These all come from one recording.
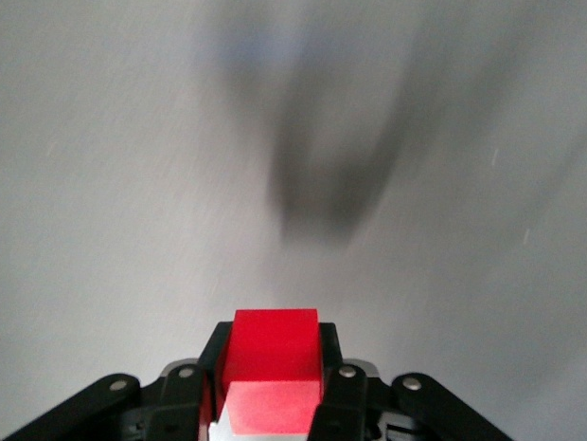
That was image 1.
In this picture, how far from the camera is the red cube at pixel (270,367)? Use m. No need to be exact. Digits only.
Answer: 0.12
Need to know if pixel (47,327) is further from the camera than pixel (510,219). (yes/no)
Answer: yes
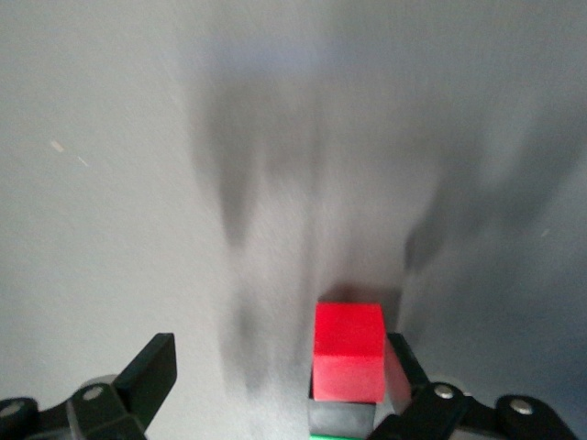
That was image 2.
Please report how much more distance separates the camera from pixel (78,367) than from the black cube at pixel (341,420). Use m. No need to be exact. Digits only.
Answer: 0.07
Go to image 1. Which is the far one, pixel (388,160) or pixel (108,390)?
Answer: pixel (388,160)
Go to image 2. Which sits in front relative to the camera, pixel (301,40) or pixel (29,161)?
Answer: pixel (301,40)
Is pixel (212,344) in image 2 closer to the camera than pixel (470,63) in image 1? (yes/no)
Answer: no
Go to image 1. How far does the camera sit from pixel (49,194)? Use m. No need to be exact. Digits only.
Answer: 0.17
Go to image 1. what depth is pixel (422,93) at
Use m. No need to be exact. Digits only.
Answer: 0.15
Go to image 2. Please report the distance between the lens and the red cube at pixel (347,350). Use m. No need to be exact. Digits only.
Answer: 0.16
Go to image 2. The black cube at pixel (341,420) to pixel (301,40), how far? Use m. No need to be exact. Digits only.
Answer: 0.17
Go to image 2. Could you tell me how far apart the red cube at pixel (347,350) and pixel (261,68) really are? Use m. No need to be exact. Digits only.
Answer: 0.12
